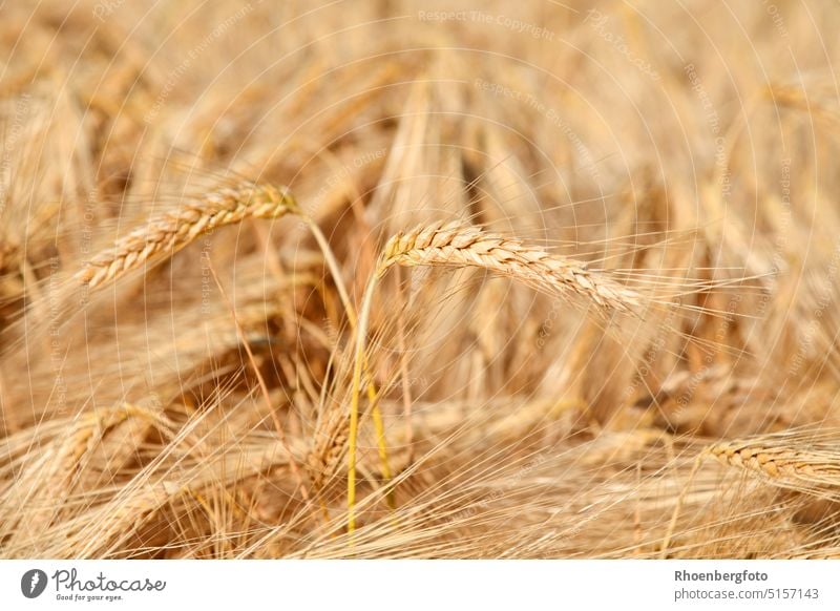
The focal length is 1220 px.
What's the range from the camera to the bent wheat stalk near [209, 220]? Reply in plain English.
The bent wheat stalk near [209, 220] has a depth from the camera of 15.7 inches.

